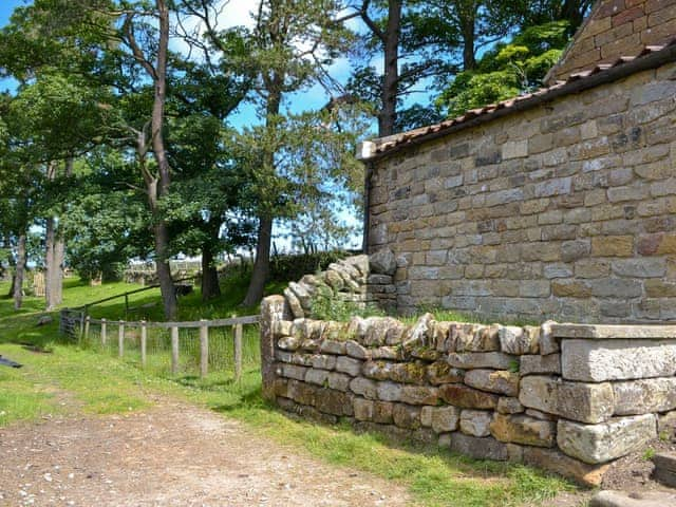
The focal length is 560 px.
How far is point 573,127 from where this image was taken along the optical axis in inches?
265

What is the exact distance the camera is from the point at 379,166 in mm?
9703

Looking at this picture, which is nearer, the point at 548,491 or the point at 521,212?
the point at 548,491

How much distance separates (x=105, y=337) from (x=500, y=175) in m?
10.1

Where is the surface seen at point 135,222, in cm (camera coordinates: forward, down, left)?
(1527, -84, 547)

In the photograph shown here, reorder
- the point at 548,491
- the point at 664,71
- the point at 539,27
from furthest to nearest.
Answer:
the point at 539,27 > the point at 664,71 > the point at 548,491

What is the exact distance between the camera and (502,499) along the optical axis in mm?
3725

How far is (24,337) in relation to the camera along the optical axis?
18.4m

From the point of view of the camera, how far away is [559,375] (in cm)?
396

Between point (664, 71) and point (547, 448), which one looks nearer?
point (547, 448)

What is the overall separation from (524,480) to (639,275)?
125 inches

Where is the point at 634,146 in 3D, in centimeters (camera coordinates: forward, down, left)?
(612, -116, -321)

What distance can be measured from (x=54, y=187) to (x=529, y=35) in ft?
48.4

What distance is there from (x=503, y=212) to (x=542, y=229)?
636 millimetres

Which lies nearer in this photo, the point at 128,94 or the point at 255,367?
the point at 255,367

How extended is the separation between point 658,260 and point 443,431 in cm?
308

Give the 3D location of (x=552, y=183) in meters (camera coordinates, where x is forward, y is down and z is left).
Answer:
(6.93, -0.86, -2.64)

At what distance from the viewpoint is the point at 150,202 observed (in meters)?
15.9

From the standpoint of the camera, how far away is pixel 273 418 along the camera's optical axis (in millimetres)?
6297

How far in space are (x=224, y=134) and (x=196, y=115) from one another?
3.97 m

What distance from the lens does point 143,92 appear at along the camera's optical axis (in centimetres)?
1812

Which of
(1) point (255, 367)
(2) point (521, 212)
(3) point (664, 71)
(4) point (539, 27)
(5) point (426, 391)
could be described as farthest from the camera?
(4) point (539, 27)

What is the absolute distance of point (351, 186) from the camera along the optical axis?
42.0ft
